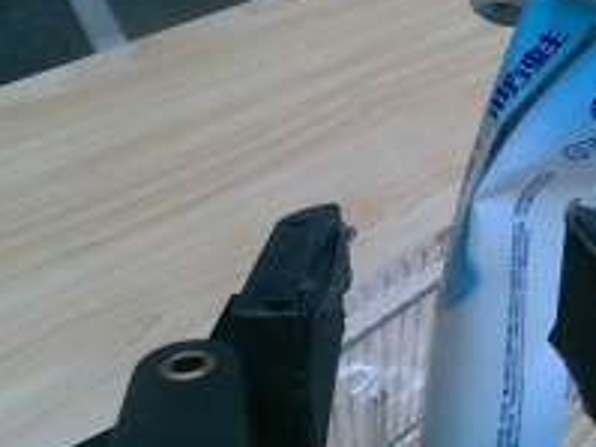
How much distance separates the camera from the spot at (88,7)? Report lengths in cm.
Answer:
Looks like 144.8 cm.
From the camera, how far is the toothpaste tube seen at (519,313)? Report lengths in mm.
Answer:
About 139 mm.
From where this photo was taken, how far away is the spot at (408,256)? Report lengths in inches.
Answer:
It's roughly 6.1 in from the lens.
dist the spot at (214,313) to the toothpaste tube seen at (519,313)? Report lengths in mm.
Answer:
It comes to 167 mm.
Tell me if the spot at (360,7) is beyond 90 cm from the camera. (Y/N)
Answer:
N
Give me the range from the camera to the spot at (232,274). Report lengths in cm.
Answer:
It's 29.3 cm away.
